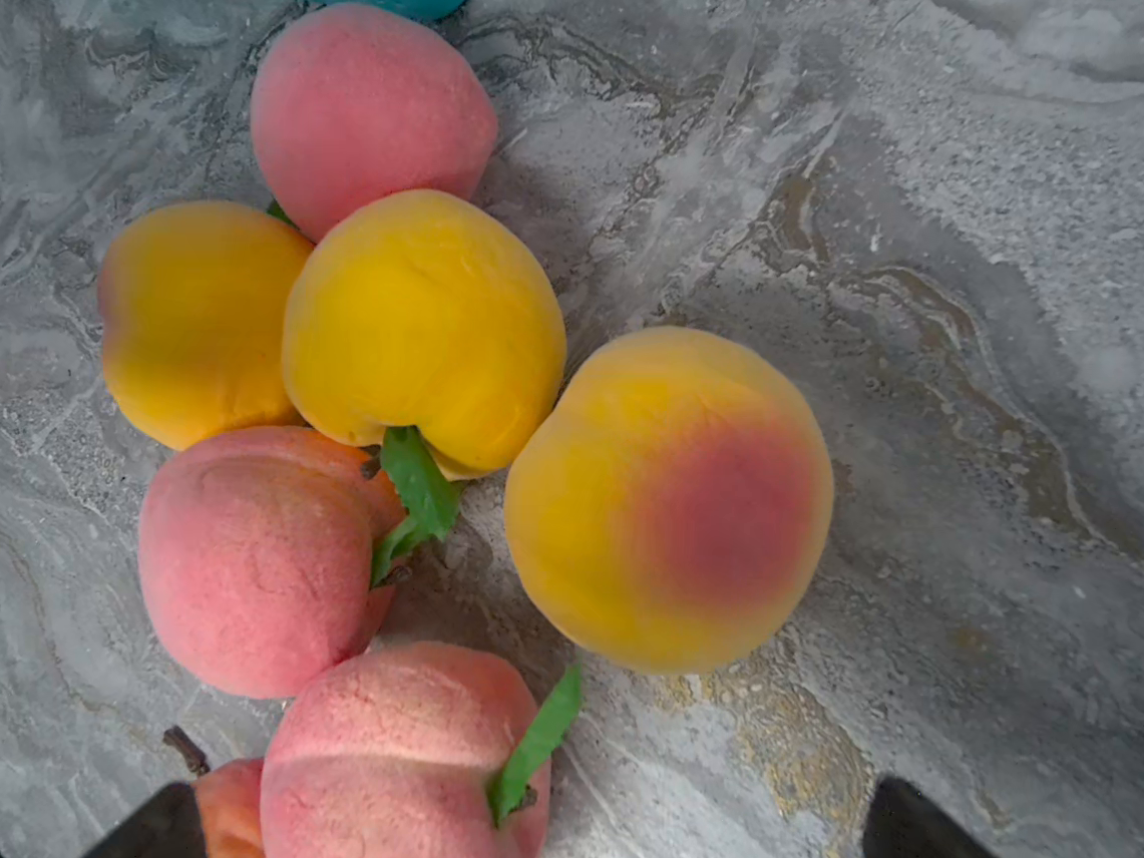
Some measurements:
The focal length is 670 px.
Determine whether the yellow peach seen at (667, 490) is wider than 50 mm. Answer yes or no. yes
